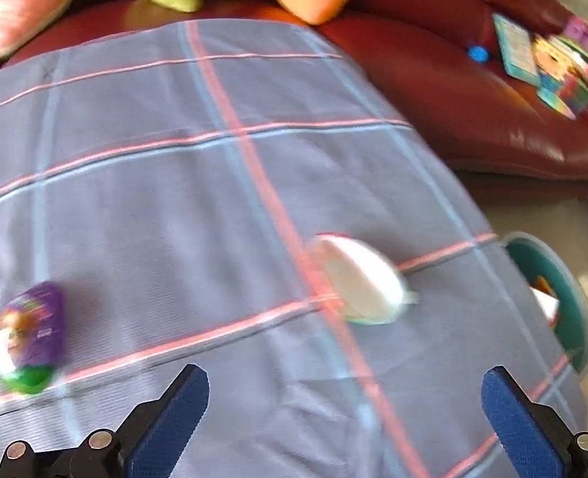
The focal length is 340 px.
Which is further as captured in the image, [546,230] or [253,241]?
[546,230]

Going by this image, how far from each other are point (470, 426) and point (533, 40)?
5.215 ft

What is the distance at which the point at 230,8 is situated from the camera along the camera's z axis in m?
0.59

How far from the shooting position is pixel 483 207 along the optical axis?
112.0cm

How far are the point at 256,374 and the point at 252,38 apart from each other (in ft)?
1.36

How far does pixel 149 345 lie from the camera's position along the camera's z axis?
175 mm

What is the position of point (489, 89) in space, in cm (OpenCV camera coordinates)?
(49.5, -41.4, 73.4)

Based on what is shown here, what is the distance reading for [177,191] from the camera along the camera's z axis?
0.24 meters

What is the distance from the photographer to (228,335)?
0.19m

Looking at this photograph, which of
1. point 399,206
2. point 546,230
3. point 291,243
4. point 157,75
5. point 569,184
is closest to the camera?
point 291,243

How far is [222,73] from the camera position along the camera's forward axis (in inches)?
13.39

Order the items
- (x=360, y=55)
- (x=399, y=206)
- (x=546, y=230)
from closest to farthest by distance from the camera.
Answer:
(x=399, y=206)
(x=360, y=55)
(x=546, y=230)

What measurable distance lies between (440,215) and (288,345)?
0.19 meters

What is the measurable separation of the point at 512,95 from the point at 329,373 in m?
0.99

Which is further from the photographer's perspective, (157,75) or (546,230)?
(546,230)

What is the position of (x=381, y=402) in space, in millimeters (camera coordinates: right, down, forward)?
(51, 99, 185)

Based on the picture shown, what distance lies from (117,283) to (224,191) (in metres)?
0.10

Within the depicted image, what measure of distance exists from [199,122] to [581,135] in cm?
138.1

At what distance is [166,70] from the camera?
1.066 feet

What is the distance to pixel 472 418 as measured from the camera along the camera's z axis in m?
0.19

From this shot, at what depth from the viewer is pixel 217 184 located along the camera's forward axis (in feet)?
0.82

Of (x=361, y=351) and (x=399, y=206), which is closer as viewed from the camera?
(x=361, y=351)

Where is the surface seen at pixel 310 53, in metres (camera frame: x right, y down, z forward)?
(0.014, -0.252, 0.413)
